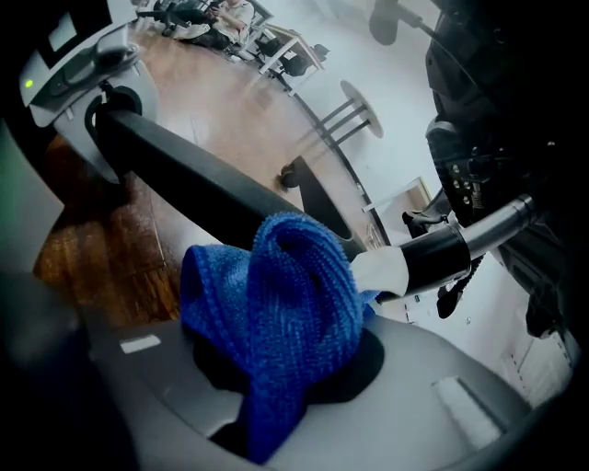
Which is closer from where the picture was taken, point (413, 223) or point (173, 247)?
point (173, 247)

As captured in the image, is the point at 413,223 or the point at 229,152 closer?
the point at 229,152

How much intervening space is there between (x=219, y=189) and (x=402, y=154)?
269.0 centimetres

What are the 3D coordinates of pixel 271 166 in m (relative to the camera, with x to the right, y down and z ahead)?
(-0.062, -0.212, 0.418)

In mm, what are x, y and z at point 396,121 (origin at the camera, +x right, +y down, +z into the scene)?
(1656, -1752, 1542)

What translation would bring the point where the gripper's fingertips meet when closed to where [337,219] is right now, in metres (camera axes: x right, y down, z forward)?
(0.066, -0.070, 0.069)

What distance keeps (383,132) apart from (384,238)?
5.529ft

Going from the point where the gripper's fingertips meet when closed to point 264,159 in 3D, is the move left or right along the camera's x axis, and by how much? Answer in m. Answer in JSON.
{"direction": "left", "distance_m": 0.077}

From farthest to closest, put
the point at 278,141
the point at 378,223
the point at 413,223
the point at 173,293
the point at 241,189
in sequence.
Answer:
the point at 378,223, the point at 413,223, the point at 278,141, the point at 173,293, the point at 241,189

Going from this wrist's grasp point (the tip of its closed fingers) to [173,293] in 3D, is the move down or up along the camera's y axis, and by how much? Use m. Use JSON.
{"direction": "down", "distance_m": 0.021}

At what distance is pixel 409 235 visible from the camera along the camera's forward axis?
1934mm

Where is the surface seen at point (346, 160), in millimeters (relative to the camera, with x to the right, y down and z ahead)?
(939, -1231, 2140)

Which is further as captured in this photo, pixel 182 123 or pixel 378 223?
pixel 378 223

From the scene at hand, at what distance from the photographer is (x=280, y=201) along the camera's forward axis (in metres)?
0.103

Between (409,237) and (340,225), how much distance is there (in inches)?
103.56

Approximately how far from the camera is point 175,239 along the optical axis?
15.6cm

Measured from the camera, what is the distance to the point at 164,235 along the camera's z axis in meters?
0.146

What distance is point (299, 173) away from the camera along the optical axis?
0.303m

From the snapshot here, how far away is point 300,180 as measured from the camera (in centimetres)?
28.3

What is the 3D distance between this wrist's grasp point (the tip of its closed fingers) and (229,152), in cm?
34.7

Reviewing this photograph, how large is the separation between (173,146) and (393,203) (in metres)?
2.578

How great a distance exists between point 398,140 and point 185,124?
2678mm

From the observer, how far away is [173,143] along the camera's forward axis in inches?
2.80

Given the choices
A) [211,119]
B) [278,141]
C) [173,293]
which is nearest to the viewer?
[173,293]

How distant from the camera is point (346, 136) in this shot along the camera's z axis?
1951 millimetres

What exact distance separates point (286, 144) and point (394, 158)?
2157 mm

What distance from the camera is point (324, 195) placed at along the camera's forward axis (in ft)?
0.708
